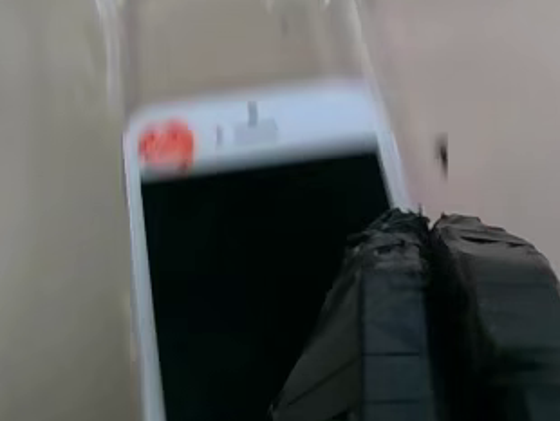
Is point column 143, row 15 nearer to the camera than point column 376, row 199, or the other way round?
point column 376, row 199
Please report the distance between the lens and point column 416, row 98. Give it in centimeters. Number only.
16.4
When you look at this picture and think about how far things are from the camera, which would you say is nearer, point column 499, row 322 or point column 492, row 80?
point column 499, row 322
Say the depth of point column 392, row 226. Give it in centimeters. Number only.
8.6
